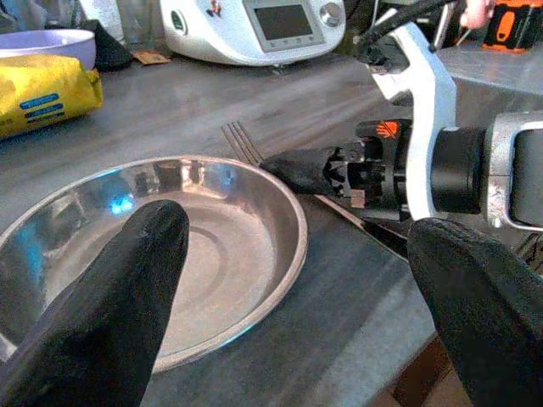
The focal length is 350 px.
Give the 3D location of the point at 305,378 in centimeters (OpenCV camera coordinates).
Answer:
(1.3, 7.6, 14.7)

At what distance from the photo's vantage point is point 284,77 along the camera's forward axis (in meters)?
0.505

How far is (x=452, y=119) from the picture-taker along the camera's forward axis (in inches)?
7.19

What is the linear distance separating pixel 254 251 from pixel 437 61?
14.2 cm

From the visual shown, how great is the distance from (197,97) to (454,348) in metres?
0.417

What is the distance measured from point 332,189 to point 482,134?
8.1 centimetres

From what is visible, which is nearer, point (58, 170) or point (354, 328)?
point (354, 328)

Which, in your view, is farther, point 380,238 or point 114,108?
point 114,108

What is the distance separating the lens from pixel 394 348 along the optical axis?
160 mm

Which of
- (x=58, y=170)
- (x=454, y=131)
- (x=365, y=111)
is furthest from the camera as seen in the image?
(x=365, y=111)

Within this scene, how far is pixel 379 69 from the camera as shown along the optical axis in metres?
0.182

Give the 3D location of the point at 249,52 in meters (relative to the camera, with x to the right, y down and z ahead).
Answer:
(-0.037, -0.210, 0.481)

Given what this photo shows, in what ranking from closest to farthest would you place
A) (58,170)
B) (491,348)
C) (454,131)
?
(491,348)
(454,131)
(58,170)

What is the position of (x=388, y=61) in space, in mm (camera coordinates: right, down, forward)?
(58, -73, 178)

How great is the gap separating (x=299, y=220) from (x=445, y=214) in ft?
0.256

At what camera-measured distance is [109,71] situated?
0.528m

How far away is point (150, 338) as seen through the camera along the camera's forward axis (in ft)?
0.246

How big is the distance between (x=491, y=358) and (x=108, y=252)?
0.079 meters

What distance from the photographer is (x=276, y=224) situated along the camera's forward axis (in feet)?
0.683

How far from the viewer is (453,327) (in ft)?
0.256

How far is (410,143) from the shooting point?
175 millimetres

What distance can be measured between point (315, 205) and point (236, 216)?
6.0cm

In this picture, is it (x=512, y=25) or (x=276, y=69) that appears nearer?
(x=276, y=69)
